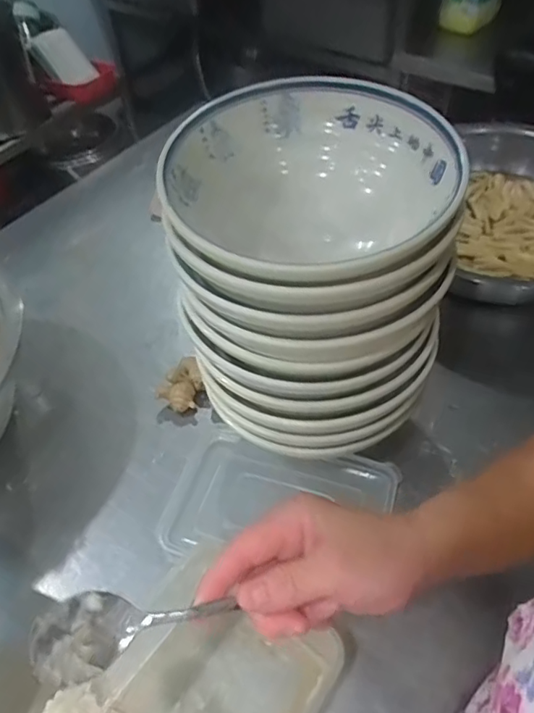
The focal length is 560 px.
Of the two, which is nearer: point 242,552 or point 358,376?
point 242,552

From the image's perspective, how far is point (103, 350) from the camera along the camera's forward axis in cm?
71.4

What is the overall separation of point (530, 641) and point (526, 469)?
141 mm

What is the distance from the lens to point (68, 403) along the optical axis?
66.7 centimetres

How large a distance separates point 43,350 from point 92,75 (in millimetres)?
1281

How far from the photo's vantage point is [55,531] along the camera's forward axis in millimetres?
545

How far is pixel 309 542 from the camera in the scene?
0.31 m

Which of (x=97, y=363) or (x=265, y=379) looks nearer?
(x=265, y=379)

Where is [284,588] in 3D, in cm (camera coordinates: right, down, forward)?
(1.0, 12.5, 30.0)

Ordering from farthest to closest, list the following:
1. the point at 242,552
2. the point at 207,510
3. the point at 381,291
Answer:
the point at 207,510 > the point at 381,291 > the point at 242,552

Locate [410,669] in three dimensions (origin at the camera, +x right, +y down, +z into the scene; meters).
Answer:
(0.118, 0.257, 0.459)

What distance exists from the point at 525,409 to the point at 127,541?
451 mm

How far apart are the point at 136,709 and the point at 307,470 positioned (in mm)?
252

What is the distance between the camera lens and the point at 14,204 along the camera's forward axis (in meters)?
1.78

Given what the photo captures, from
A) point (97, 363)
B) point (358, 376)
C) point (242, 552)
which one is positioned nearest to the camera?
point (242, 552)

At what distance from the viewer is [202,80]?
2.10 m

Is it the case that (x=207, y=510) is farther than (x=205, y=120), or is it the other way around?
(x=207, y=510)

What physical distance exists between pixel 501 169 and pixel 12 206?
1484 mm

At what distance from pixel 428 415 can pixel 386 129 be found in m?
0.30

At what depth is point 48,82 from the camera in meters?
1.72

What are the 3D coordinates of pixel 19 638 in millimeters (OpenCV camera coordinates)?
(-212, 241, 478)

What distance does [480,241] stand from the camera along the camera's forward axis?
0.76 metres

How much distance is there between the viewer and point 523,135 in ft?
2.68
